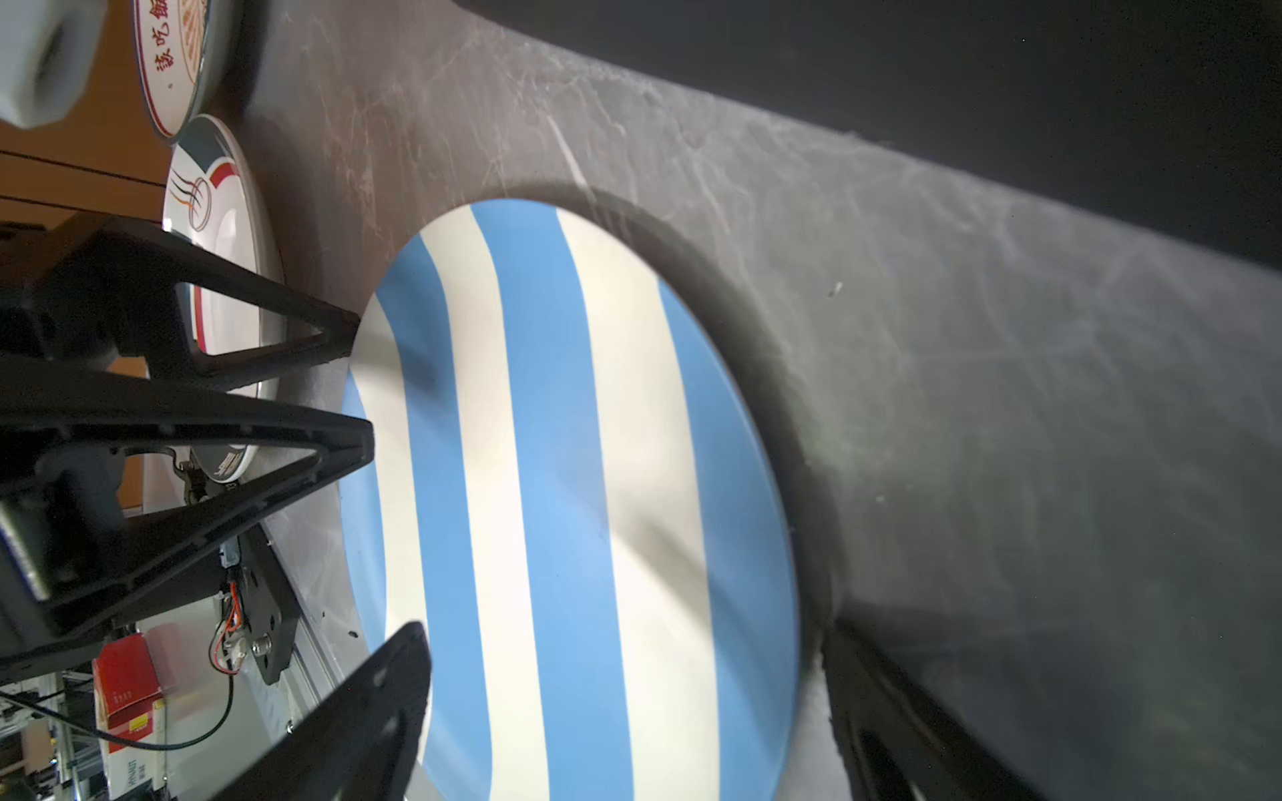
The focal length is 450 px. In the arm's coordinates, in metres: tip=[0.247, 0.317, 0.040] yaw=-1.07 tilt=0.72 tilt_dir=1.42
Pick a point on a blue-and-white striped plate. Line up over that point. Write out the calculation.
Blue-and-white striped plate: pixel (563, 515)
Going straight down, the gripper lands at: (682, 602)
Gap right in the image ≈ -0.042 m
Gap up in the image ≈ 0.014 m
Image right, in the arm's axes = (cos(yaw), sin(yaw)) = (cos(-1.07), sin(-1.07)) = (0.480, -0.877)
Image up, in the arm's axes = (-sin(yaw), cos(yaw)) = (0.877, 0.480)
Move = gap right · image right + gap up · image up = -0.042 · (0.480, -0.877) + 0.014 · (0.877, 0.480) = (-0.008, 0.044) m
Goal = tip + move = (0.247, 0.317) + (-0.008, 0.044) = (0.239, 0.361) m
Distance to move = √((-0.008)² + 0.044²) = 0.045 m
Lined up before moving (within 0.02 m)? 0.045 ≥ 0.02, so no
